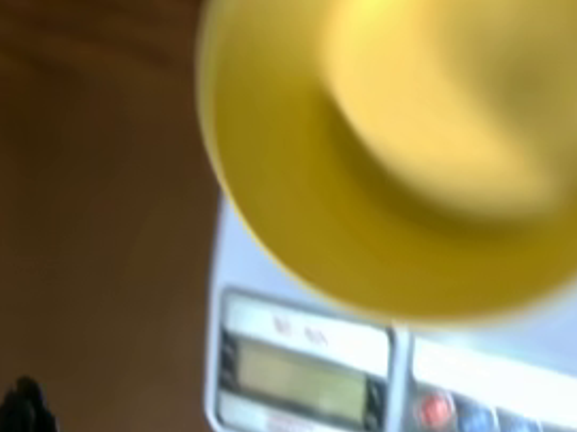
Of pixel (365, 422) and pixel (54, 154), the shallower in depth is pixel (365, 422).
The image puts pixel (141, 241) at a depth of 0.304 m.
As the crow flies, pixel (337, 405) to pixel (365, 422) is 0.011 m.
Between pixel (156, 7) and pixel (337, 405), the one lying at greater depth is pixel (156, 7).
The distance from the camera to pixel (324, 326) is 0.240 m.
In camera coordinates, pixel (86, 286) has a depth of 0.320 m.
